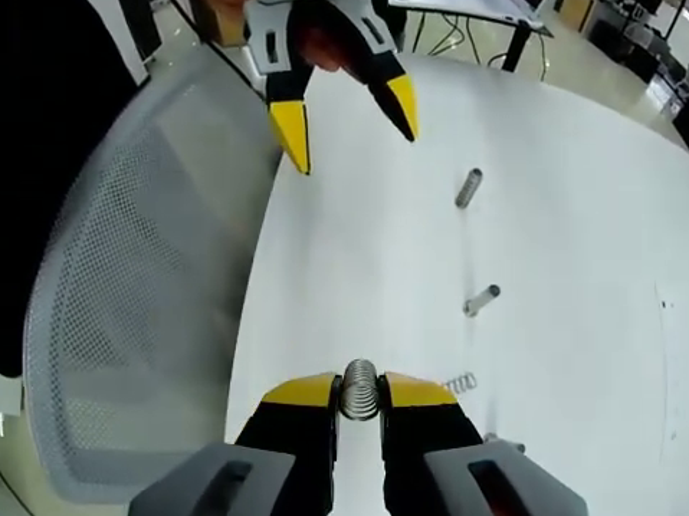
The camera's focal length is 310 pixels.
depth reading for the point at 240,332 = 27.5 cm
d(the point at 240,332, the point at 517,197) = 35.5 cm
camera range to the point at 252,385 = 25.4 cm
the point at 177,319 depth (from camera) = 29.6 cm
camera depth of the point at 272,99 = 16.3 cm
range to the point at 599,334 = 25.9 cm
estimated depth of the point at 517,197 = 33.7 cm
